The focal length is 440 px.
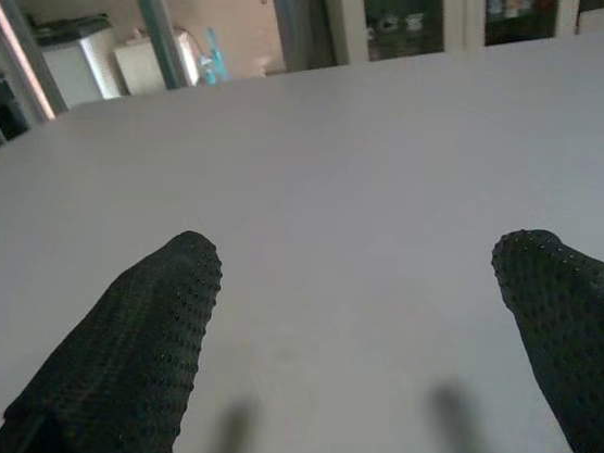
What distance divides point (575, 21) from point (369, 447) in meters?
1.50

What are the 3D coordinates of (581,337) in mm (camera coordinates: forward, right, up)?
(70, 45, -18)

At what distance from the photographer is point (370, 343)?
17.9 centimetres

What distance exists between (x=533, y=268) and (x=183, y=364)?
0.07m

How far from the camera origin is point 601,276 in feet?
0.23

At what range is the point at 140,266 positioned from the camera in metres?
0.08

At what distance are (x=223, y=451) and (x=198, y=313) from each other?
84 millimetres

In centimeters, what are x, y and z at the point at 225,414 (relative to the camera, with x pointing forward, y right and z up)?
(16.4, -2.8, -6.9)

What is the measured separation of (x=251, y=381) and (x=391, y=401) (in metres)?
0.06

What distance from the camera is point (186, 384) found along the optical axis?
8.3cm

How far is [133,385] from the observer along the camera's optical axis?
0.06 m

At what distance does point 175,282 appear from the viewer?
0.08 meters

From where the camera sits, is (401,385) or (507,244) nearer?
(507,244)

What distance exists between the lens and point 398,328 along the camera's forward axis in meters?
0.18

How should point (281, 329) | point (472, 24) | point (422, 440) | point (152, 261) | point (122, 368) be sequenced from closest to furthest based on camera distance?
point (122, 368)
point (152, 261)
point (422, 440)
point (281, 329)
point (472, 24)

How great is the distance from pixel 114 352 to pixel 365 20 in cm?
128.1

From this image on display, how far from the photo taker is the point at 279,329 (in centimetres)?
19.5

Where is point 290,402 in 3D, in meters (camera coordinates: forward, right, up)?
(0.163, -0.004, -0.064)

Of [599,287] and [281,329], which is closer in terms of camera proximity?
[599,287]

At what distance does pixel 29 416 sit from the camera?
0.06m

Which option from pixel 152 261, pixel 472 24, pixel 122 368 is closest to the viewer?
pixel 122 368

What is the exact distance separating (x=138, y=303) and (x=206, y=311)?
2.7cm

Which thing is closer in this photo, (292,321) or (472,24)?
(292,321)
